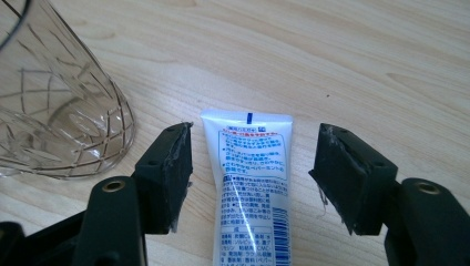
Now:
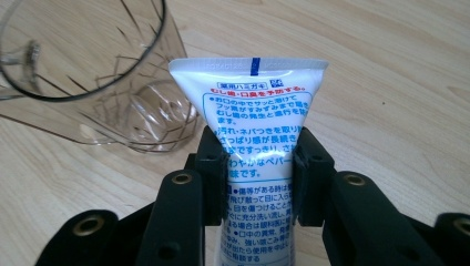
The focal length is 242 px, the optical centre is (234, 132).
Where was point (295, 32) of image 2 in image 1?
[232, 32]
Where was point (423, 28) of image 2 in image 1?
[358, 19]
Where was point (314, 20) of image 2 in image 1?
[250, 18]
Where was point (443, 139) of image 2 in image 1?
[390, 126]
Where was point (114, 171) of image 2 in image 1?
[30, 206]
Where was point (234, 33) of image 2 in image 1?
[167, 38]
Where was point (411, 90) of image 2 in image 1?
[353, 80]
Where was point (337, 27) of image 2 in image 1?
[274, 23]
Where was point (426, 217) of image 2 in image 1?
hidden
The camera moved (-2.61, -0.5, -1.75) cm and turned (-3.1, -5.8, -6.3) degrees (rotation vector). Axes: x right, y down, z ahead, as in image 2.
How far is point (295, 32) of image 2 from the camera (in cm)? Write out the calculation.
In image 1: (232, 32)
Lens distortion: small
With the camera's turn undone = (232, 32) rotated by (3.1, 5.8, 6.3) degrees = (269, 17)
Disparity in x = 269 - 295 = -26 px
Pixels from centre = 269 - 234 = 35 px
Depth = (focal length * move right - pixels from centre * move ahead) / disparity = (242 * (-2.61) - 35 * (-1.75)) / (-26) = (-631.62 - (-61.25)) / (-26) = -570.37 / (-26) = 21.9 cm
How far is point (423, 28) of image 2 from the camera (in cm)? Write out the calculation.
In image 1: (358, 19)
Lens distortion: small
With the camera's turn undone = (358, 19) rotated by (3.1, 5.8, 6.3) degrees = (409, 12)
Disparity in y = 12 - 28 = -16 px
Pixels from centre = 12 - 132 = -120 px
Depth = (focal length * move down - pixels from centre * move ahead) / disparity = (242 * (-0.5) - (-120) * (-1.75)) / (-16) = (-121 - 210) / (-16) = -331 / (-16) = 20.7 cm
